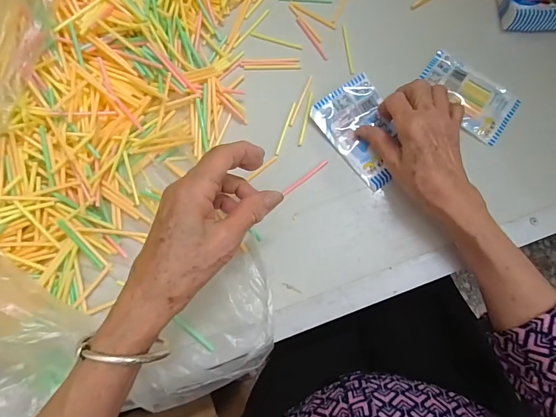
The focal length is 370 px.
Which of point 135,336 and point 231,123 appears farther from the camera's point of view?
point 231,123

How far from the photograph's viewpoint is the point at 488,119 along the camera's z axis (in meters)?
0.36

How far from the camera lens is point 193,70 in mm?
395

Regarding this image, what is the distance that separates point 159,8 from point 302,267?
1.044 ft

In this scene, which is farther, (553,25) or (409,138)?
(553,25)

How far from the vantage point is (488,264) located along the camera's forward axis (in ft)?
0.98

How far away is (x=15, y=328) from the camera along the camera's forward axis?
12.40 inches

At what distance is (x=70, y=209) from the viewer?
38.4cm

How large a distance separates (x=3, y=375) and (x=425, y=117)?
397mm

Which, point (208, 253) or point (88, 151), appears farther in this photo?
point (88, 151)

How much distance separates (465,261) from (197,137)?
0.29m

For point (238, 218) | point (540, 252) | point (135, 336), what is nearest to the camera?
point (135, 336)

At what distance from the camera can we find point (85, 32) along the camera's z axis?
383mm

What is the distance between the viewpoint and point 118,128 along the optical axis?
1.278ft

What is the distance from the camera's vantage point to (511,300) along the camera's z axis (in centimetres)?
29.4

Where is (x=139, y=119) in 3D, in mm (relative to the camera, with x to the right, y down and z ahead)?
(-143, -94, 394)

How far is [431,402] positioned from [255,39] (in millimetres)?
420

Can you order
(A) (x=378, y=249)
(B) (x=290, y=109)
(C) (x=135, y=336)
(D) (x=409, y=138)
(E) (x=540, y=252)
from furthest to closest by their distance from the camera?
(E) (x=540, y=252)
(B) (x=290, y=109)
(A) (x=378, y=249)
(D) (x=409, y=138)
(C) (x=135, y=336)

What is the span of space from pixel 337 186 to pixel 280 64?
0.515 feet

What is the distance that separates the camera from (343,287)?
13.77 inches

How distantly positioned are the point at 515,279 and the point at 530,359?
0.07 metres

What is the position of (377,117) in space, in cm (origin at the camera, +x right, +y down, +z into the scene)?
(10.5, -9.7, 37.6)

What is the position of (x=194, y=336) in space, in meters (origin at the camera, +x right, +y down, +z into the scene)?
(-0.074, 0.115, 0.355)
